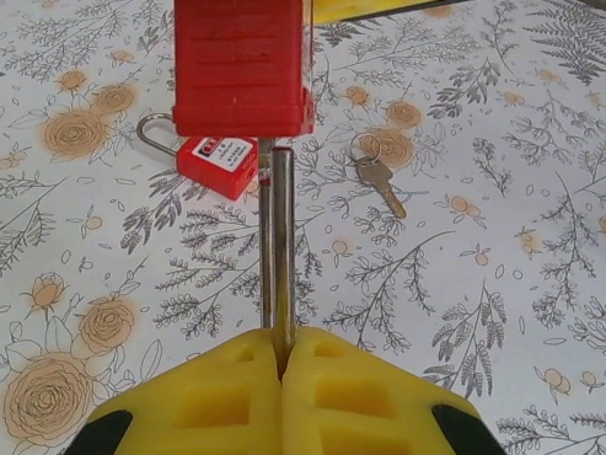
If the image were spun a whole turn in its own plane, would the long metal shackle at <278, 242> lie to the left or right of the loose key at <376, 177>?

left

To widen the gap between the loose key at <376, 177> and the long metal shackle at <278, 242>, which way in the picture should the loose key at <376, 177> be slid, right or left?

right

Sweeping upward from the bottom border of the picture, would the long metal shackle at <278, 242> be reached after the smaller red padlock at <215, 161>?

no

